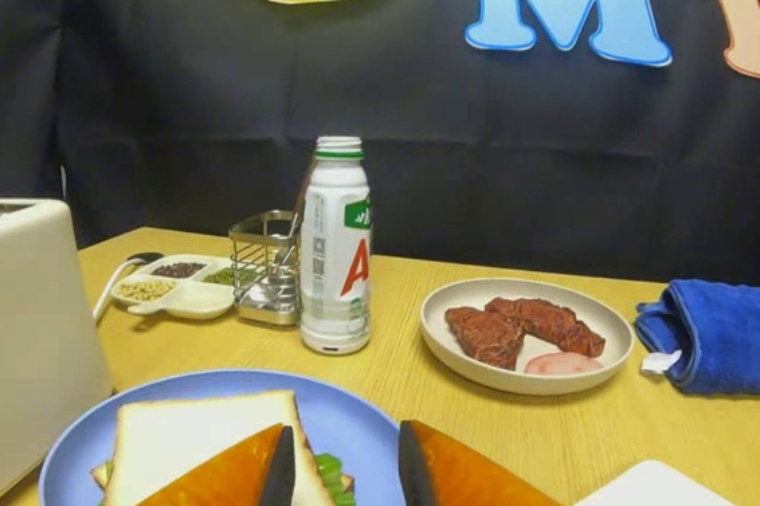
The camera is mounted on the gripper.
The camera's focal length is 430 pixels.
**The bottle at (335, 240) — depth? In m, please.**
Close to 0.343 metres.

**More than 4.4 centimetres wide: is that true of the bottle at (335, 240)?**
Yes.

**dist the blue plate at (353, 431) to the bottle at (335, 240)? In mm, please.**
About 168 millimetres, straight-line.

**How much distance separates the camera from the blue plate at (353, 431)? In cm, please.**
I'd estimate 25.0 centimetres.

